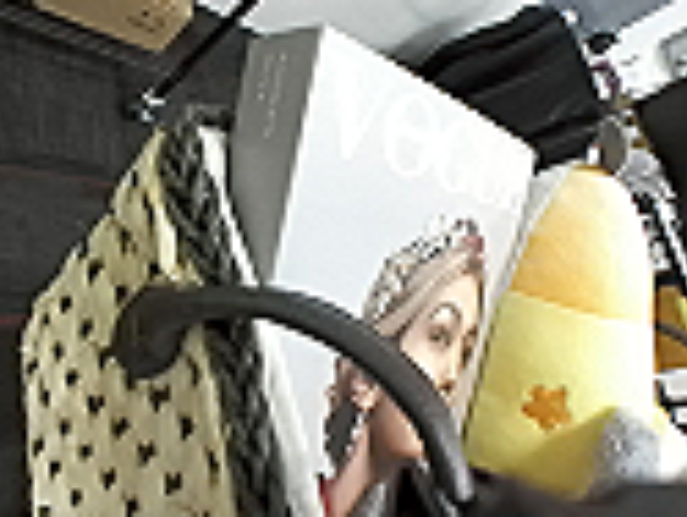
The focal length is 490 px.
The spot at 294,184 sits 5.6 inches from the camera.
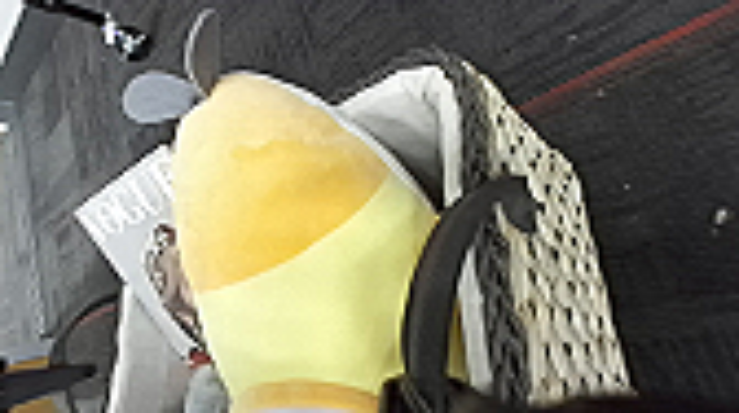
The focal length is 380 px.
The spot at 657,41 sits 13.3 inches from the camera.
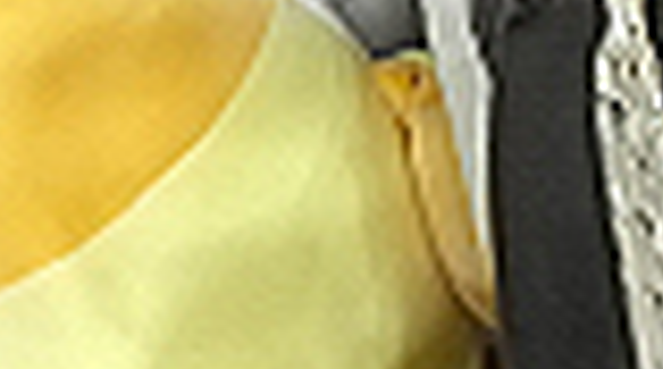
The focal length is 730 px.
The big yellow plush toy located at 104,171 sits 5.8 inches from the camera.
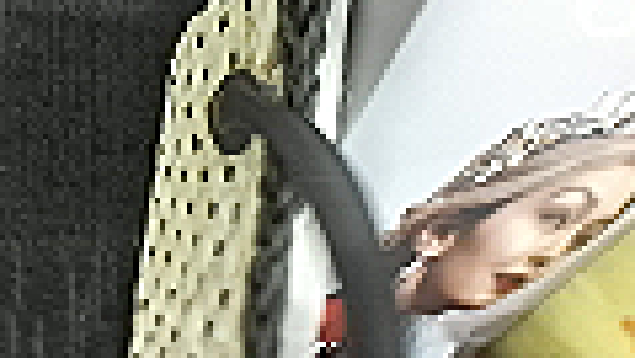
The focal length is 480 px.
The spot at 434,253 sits 8.0 inches from the camera.
